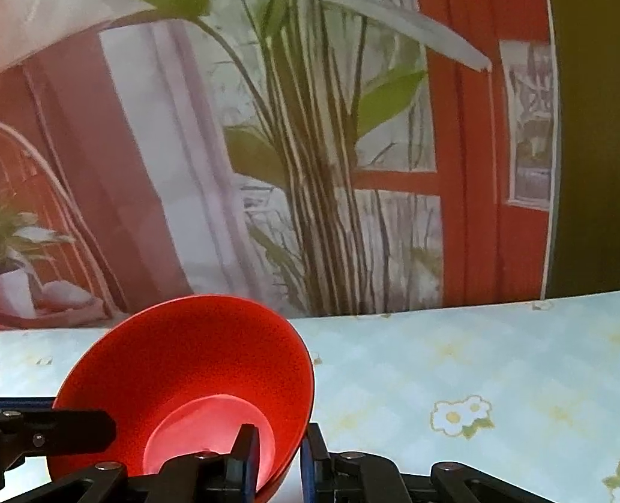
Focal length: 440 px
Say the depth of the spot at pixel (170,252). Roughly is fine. The estimated depth of the spot at pixel (170,252) from the camera is 50 cm.
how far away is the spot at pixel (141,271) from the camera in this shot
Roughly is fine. The spot at pixel (141,271) is at a depth of 52 cm.
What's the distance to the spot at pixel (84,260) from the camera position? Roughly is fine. Relative to the camera, the spot at pixel (84,260) sits at a depth of 53 cm.
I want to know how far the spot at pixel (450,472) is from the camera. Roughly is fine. Looking through the camera, the spot at pixel (450,472) is about 8 cm away.
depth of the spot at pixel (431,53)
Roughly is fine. Along the camera's viewing axis, the spot at pixel (431,53) is 33 cm out.
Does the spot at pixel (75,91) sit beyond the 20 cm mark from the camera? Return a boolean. true
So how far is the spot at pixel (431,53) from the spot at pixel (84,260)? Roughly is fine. A string stretched from the spot at pixel (431,53) to the spot at pixel (84,260) would measure 46 cm.
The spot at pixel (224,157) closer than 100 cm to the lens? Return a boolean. true
